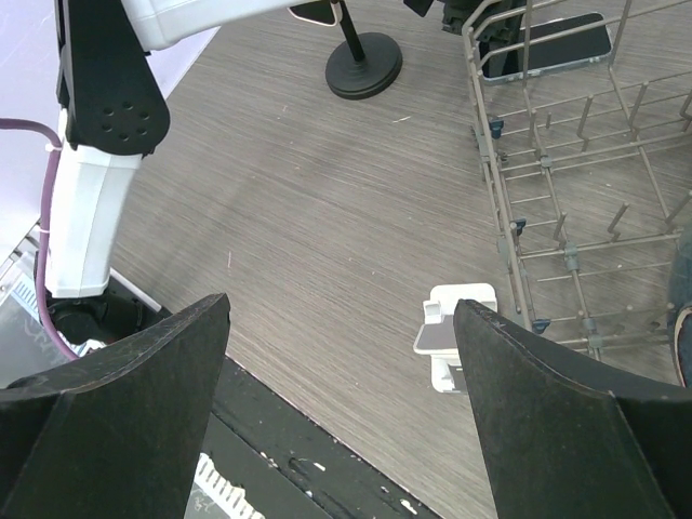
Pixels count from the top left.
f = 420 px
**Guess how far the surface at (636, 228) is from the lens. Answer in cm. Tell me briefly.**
Along the camera's viewing axis, the surface at (636, 228) is 41.8 cm out.

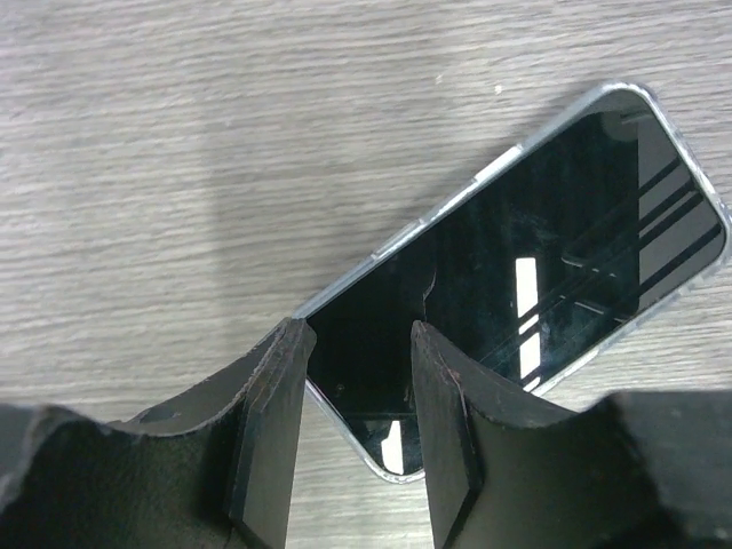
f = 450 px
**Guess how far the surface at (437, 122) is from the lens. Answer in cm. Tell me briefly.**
Along the camera's viewing axis, the surface at (437, 122) is 15.4 cm out.

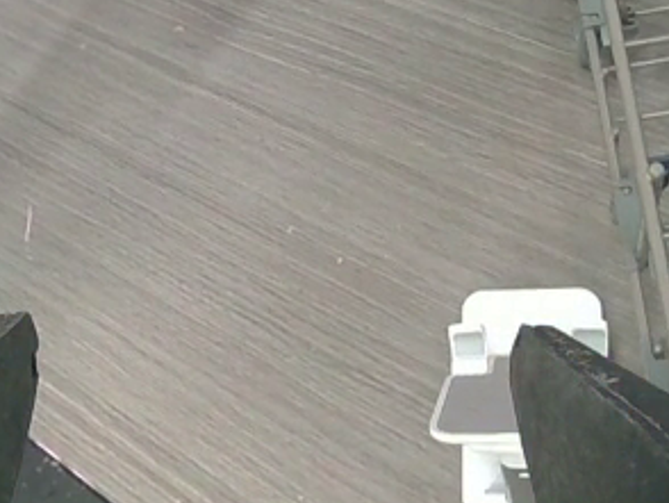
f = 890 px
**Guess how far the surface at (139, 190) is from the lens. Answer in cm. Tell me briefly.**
Along the camera's viewing axis, the surface at (139, 190) is 52.6 cm out.

